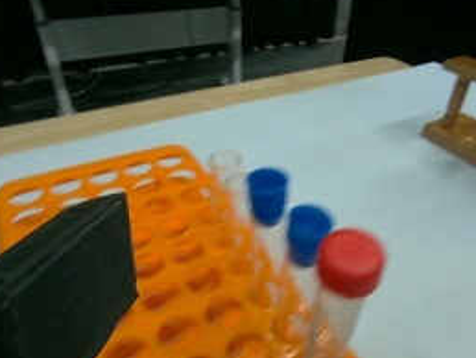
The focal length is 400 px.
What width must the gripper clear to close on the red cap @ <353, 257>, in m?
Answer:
0.019 metres.
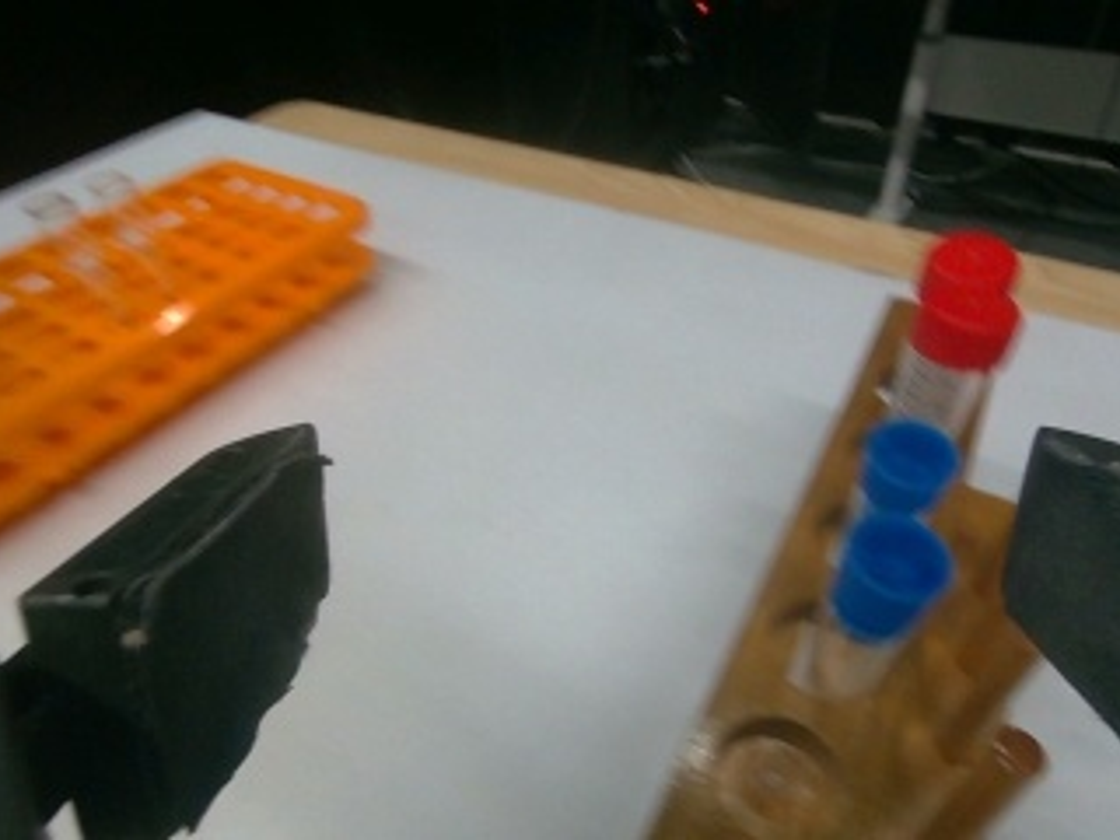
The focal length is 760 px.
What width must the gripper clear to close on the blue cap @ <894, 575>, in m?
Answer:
0.020 metres.
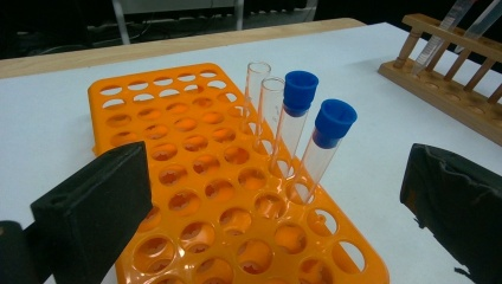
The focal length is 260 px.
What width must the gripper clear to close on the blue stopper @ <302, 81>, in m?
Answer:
0.014 metres.
